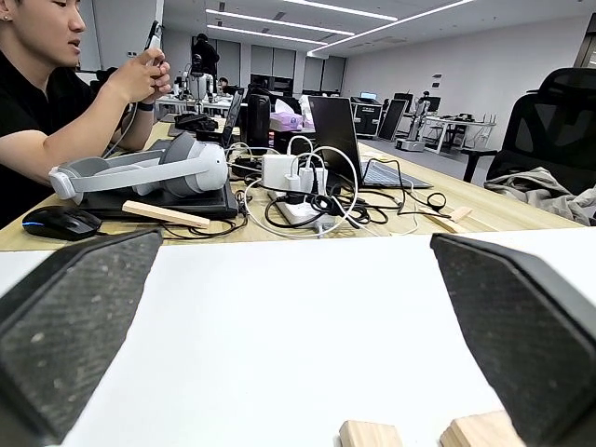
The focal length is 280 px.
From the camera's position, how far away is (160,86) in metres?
0.707

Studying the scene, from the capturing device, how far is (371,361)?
266 millimetres

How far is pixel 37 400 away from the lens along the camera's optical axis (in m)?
0.049

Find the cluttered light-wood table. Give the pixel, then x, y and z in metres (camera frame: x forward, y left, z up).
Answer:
[521,212], at (0.752, -0.600, 0.047)

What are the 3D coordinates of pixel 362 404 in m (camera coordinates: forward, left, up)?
(0.228, -0.054, -0.140)

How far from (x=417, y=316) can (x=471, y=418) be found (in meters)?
0.137

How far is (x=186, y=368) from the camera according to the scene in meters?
0.240

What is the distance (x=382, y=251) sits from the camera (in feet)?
1.512

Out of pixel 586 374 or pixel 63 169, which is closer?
pixel 586 374

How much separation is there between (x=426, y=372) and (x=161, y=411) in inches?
8.92

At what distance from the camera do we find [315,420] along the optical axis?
0.699 feet

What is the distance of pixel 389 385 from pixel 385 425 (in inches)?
2.22

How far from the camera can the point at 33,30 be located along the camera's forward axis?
57.3cm

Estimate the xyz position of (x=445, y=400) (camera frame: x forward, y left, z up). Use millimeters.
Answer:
(237, -126, -143)

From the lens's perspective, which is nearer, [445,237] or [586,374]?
[586,374]

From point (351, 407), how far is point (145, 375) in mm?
168

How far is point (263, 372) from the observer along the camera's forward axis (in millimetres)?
244

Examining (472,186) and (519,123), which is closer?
(472,186)
